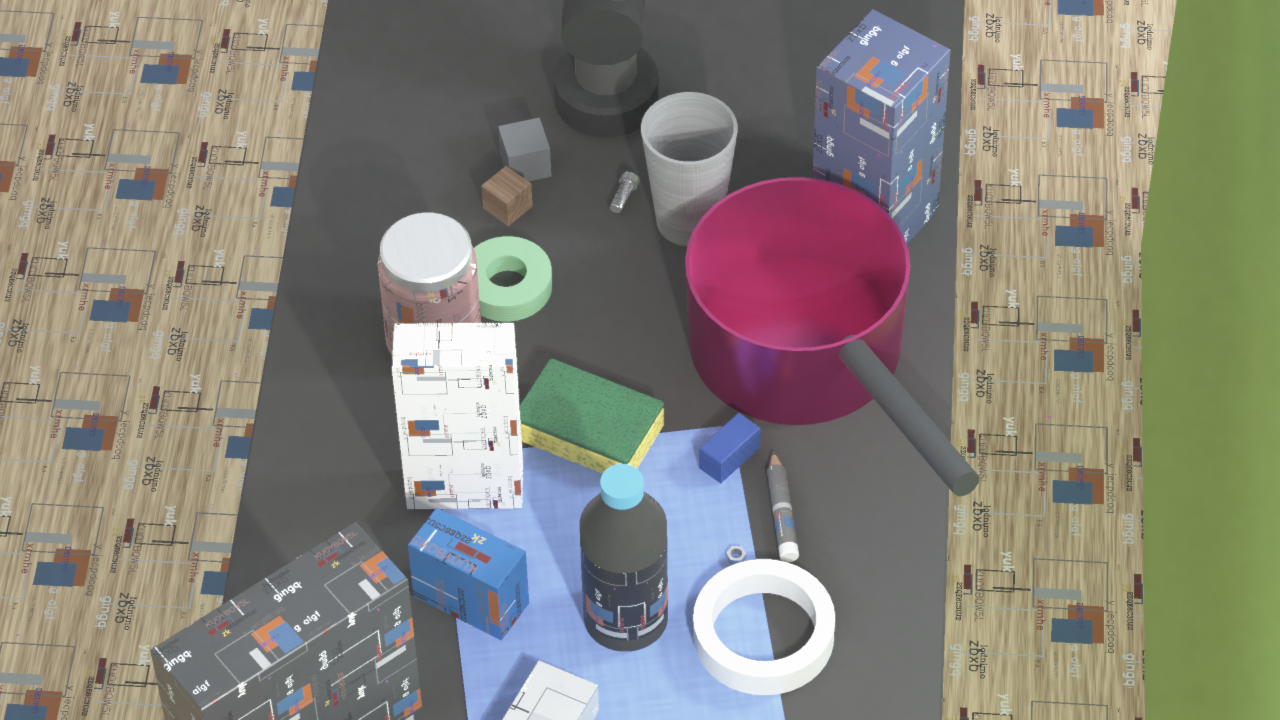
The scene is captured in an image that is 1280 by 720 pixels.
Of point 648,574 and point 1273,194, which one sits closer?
point 648,574

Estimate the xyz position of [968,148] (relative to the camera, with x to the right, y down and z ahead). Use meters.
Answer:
(0.376, -0.242, 4.241)

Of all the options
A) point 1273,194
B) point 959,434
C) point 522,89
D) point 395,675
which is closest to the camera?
point 395,675

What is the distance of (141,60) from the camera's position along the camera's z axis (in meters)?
4.341

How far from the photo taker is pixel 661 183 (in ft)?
9.444

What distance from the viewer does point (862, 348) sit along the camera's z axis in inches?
108.26

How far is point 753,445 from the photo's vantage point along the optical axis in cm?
279.9

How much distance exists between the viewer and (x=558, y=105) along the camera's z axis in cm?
301.1

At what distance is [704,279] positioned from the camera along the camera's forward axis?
9.450 feet

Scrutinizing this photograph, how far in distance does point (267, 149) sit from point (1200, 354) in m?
1.308

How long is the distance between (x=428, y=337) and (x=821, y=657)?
365 mm

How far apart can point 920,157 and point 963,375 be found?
1194 millimetres

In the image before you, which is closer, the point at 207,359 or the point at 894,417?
the point at 894,417

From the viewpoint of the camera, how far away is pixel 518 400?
2731 mm

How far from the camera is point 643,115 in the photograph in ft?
9.850

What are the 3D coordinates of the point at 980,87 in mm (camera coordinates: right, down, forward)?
(394, -316, 4298)

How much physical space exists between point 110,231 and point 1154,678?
1.300m
